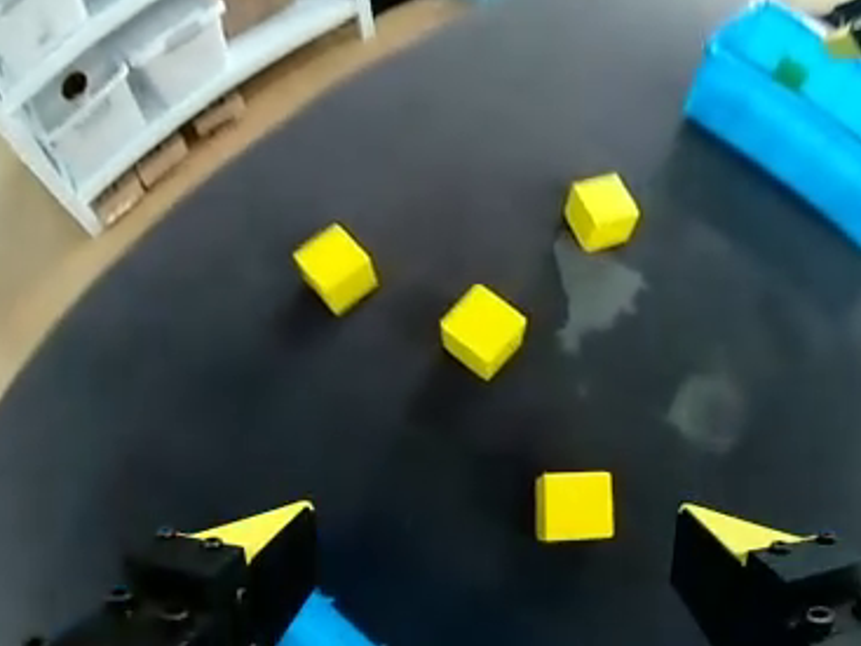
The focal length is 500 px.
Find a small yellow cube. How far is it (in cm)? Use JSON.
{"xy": [334, 261], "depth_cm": 24.7}
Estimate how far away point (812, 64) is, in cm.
34.9
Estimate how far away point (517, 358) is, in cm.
26.2
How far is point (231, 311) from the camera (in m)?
0.26
